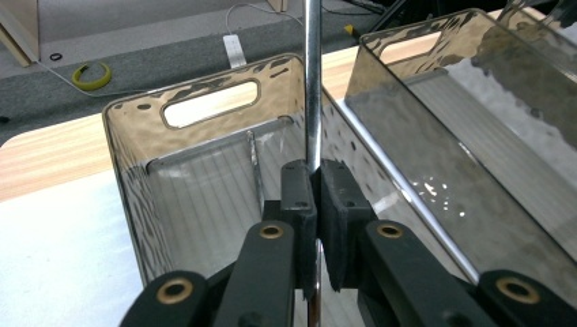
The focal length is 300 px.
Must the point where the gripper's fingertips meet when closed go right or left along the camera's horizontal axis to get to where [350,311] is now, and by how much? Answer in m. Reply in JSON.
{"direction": "right", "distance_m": 0.035}

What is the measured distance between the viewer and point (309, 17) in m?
0.10

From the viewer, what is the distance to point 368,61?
26.3cm

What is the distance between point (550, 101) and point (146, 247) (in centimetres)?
36.1

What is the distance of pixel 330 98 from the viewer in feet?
0.73

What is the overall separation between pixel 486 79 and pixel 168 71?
4.252 feet

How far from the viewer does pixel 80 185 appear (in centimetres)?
25.1

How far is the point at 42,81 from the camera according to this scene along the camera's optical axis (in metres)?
1.25

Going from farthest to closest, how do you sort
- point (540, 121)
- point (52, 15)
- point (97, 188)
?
point (52, 15) → point (540, 121) → point (97, 188)

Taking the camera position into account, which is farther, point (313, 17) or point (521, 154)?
point (521, 154)

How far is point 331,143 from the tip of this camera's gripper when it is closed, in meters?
0.14

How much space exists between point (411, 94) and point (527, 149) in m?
0.18

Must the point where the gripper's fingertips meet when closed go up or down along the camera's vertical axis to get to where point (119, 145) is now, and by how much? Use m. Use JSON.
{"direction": "up", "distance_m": 0.020}

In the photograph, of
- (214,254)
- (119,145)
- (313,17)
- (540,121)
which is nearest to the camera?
(313,17)

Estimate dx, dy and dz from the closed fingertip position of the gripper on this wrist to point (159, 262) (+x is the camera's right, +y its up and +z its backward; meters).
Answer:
(-0.092, -0.056, -0.075)

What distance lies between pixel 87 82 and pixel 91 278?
1341 mm

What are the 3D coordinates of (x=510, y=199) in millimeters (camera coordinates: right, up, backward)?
(139, -22, -183)

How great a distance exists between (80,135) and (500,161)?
0.43 metres

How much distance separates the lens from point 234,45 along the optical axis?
144.8cm

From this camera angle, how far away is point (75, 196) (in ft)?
0.80

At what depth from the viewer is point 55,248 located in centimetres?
22.2

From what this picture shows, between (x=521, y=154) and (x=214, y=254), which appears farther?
(x=521, y=154)

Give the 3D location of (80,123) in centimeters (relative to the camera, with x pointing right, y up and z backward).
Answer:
(-22.3, 4.3, -31.4)

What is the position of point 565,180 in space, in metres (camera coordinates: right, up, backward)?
(0.269, -0.016, -0.285)

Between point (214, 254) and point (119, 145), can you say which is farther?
point (214, 254)

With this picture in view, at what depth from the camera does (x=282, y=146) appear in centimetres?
28.6

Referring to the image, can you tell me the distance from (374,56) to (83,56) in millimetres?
1544
